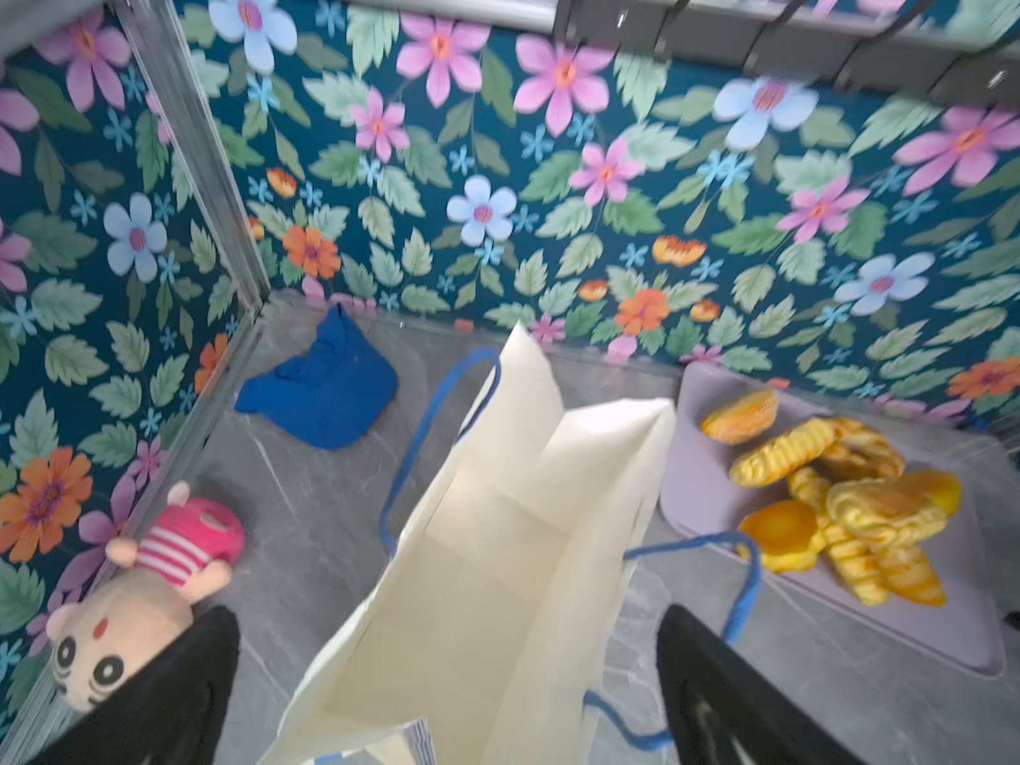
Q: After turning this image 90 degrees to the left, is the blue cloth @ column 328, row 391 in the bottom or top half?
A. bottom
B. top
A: A
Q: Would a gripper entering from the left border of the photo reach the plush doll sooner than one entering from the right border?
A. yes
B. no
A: A
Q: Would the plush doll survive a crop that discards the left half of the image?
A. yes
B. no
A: B
